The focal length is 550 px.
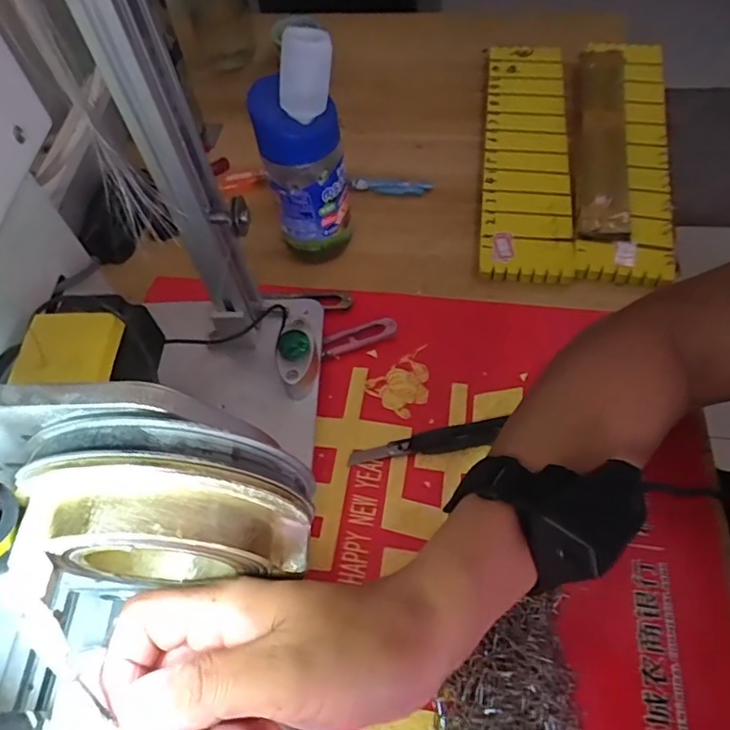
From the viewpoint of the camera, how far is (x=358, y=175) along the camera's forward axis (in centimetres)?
55.5

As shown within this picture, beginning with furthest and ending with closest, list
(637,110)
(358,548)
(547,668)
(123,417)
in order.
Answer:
(637,110), (358,548), (547,668), (123,417)

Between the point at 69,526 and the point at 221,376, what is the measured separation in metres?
0.235

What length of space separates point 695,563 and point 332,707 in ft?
0.960

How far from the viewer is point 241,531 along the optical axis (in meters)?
0.210

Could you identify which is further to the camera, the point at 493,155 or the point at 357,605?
the point at 493,155

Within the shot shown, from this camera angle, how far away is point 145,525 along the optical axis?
7.62 inches

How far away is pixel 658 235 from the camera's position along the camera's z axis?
487 millimetres

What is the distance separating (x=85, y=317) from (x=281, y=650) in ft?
0.708

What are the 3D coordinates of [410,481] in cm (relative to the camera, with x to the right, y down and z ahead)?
(3.2, 8.4, 39.8)

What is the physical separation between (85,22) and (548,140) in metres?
0.454

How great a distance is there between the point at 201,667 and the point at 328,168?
352mm

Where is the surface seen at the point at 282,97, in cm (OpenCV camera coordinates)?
(-5.8, -18.8, 39.0)

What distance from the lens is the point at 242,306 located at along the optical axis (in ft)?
1.336

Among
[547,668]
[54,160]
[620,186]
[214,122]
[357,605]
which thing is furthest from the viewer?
[214,122]

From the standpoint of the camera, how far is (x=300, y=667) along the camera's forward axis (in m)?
0.205

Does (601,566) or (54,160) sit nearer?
(601,566)

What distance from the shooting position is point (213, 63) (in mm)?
677

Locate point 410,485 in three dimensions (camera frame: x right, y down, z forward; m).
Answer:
(0.033, 0.086, 0.397)

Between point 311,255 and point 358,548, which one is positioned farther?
point 311,255

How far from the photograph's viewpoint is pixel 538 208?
516mm

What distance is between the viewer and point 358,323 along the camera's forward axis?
0.466m

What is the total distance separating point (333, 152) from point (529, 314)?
0.681 feet
